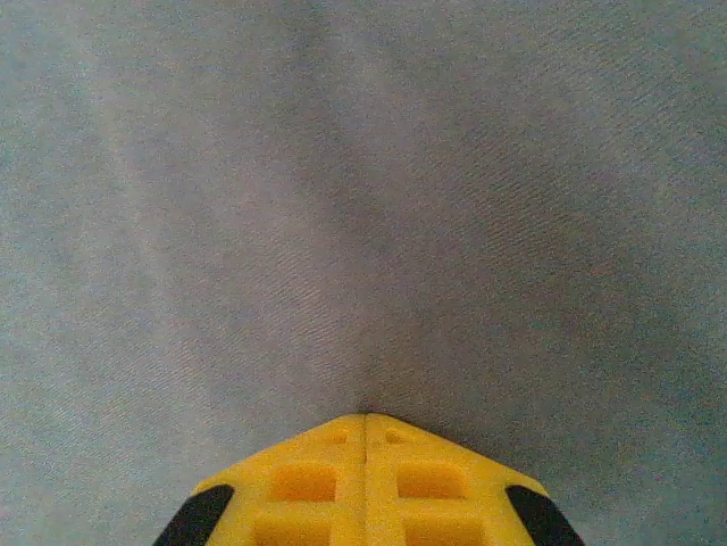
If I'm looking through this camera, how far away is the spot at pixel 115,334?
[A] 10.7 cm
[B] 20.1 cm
[A] 10.7 cm
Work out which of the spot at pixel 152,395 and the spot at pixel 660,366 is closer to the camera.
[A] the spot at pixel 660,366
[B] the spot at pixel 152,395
[A] the spot at pixel 660,366
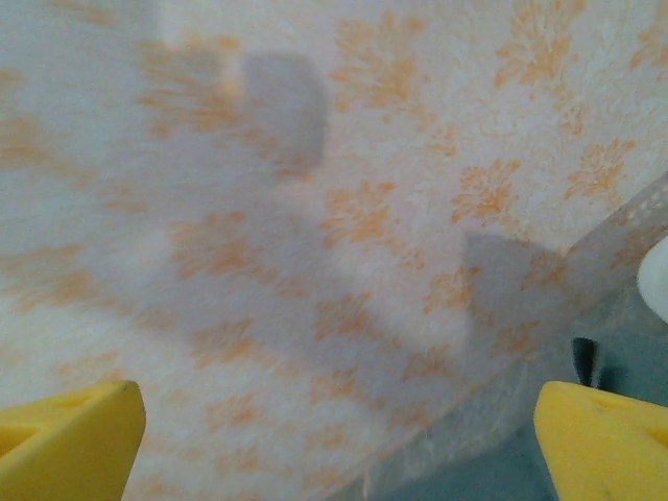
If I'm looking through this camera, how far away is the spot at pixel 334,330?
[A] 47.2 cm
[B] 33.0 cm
[B] 33.0 cm
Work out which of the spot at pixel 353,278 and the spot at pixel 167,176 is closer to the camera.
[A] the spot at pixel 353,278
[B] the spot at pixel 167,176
[B] the spot at pixel 167,176
